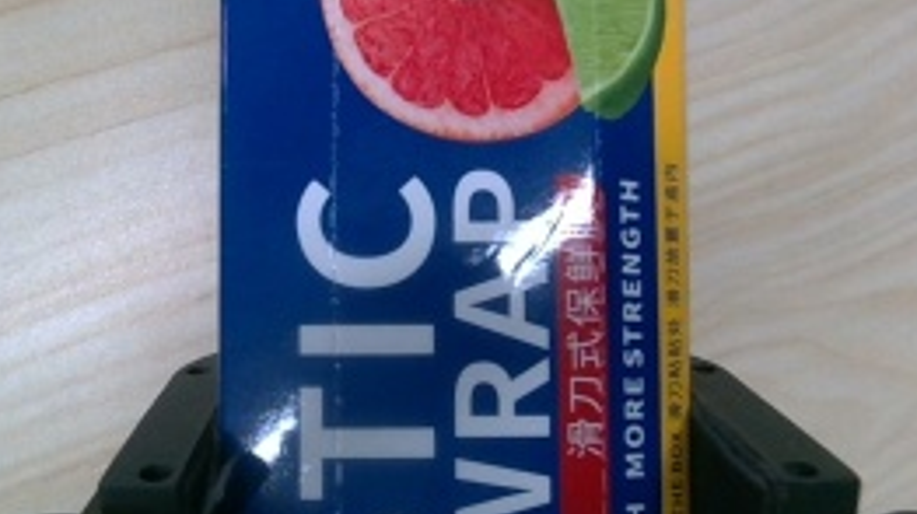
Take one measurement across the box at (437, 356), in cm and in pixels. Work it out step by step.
Actual span ~ 5.2 cm
Endpoints: (222, 356), (687, 356)
Span in the image = 687 - 222 = 465 px
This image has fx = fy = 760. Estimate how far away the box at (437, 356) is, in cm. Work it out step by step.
Distance = focal length * actual span / span in the image = 760 * 5.2 / 465 = 8.5 cm
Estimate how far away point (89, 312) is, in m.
0.140
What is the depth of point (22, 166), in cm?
13.7
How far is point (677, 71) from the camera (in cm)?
8.6
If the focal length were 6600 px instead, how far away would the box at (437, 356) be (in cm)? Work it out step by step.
Distance = focal length * actual span / span in the image = 6600 * 5.2 / 465 = 73.8 cm
